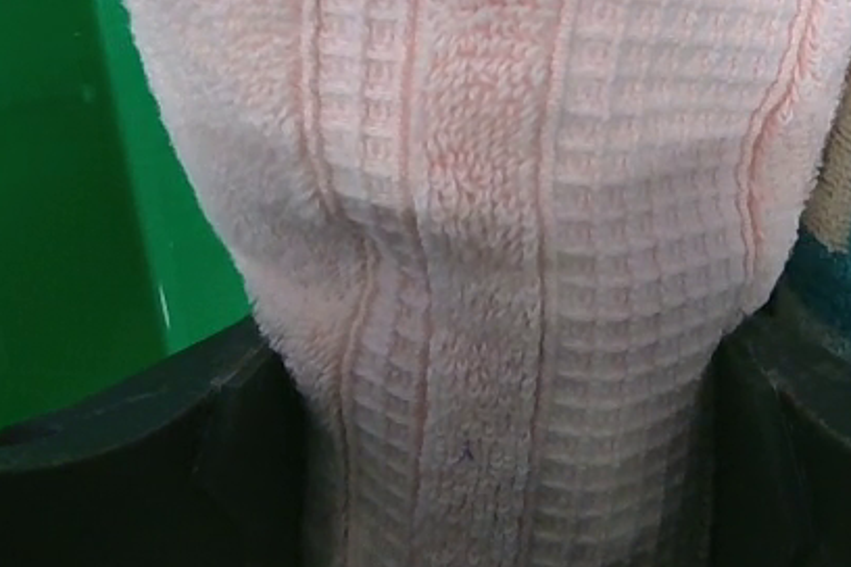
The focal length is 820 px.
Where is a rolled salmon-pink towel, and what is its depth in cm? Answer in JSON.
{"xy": [505, 155], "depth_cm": 7.7}
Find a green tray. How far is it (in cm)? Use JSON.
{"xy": [3, 92], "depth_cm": 16.2}
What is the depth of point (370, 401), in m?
0.089
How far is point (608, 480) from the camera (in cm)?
9.1
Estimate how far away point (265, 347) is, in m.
0.100
